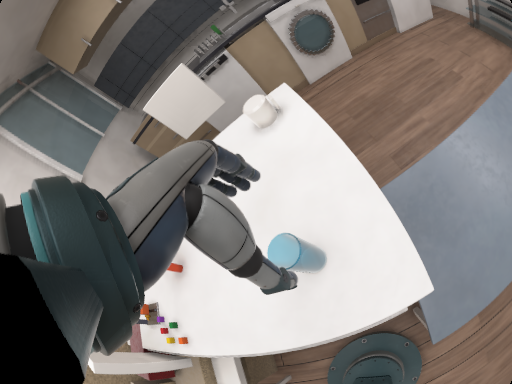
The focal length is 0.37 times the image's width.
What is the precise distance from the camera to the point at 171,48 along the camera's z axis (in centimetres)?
160.0

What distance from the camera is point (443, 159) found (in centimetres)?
48.0

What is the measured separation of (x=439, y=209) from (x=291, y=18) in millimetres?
1786

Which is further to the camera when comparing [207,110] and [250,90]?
[250,90]

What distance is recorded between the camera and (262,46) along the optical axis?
1396 mm

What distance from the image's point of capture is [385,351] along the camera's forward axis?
22.44 inches

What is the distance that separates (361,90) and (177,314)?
1978 mm

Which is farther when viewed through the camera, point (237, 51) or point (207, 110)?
point (237, 51)

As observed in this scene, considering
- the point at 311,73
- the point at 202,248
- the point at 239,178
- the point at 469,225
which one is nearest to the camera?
the point at 202,248

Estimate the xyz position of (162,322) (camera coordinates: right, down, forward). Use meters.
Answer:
(-0.382, 0.534, 0.592)

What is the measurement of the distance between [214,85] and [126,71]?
1.269 metres

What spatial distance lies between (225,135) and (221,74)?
103.9 centimetres

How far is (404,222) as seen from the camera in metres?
0.524

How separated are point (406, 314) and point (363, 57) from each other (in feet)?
7.433

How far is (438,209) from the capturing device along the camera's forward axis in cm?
45.1

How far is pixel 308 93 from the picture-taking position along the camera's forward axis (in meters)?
1.735

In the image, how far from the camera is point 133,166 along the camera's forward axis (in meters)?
1.839

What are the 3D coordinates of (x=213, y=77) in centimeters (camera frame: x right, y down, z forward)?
(-37.7, -101.5, 146.4)

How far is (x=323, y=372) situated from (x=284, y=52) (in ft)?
8.249

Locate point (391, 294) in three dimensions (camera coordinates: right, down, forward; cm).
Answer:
(25.1, 19.0, 25.7)

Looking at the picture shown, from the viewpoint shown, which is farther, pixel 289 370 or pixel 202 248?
pixel 289 370

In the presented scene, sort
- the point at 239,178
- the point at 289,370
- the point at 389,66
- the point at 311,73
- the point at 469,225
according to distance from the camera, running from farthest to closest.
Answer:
the point at 311,73
the point at 389,66
the point at 289,370
the point at 469,225
the point at 239,178

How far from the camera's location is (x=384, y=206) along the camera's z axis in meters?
0.332
